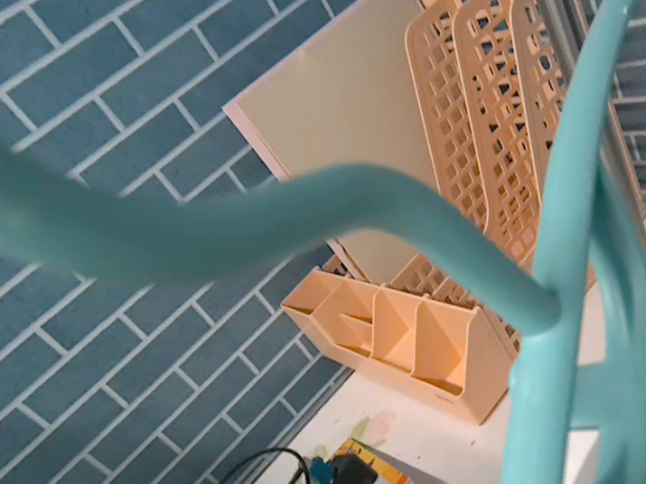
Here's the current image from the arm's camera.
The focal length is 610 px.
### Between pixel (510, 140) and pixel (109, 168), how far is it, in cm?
About 41.6 cm apart.

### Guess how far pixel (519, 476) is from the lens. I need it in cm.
It's roughly 6.5 cm from the lens.

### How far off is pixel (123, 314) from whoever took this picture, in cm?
Roughly 73.5 cm from the viewpoint.

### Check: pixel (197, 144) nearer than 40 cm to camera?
no

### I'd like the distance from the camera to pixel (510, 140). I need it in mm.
Looks like 655 mm.

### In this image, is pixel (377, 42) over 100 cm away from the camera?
no

